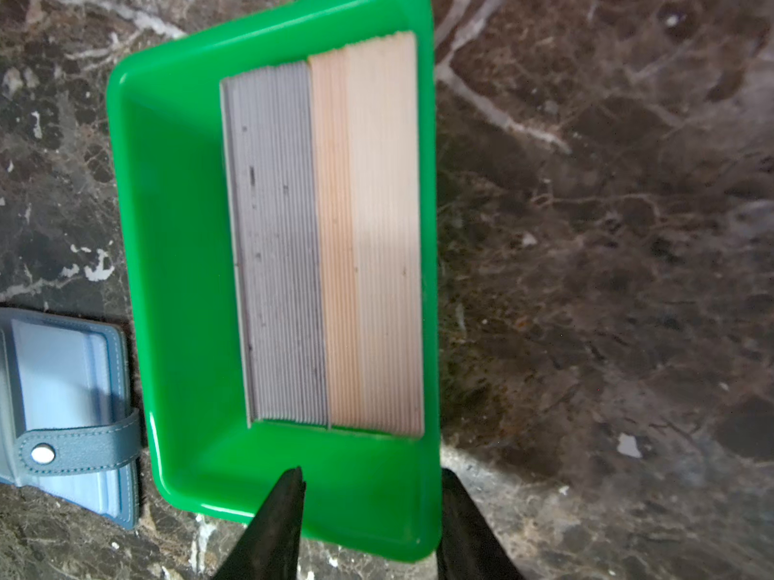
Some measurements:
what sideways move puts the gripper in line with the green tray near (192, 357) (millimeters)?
My estimate is 61 millimeters to the left.
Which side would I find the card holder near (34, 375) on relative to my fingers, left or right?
My answer: left.
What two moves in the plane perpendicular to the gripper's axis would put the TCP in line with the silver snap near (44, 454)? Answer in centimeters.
Shift 14.8 centimeters to the left and 3.9 centimeters down.
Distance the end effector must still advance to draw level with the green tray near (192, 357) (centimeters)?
3.6 centimeters in the pointing direction.
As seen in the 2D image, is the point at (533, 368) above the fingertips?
Yes.
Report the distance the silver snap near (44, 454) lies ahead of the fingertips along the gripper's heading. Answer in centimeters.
About 4.5 centimeters along the axis.
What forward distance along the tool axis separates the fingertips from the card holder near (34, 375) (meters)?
About 0.084 meters.
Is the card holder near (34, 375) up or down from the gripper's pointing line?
Move the gripper down.
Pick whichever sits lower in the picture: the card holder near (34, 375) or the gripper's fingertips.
In the picture, the gripper's fingertips appear lower than the card holder near (34, 375).
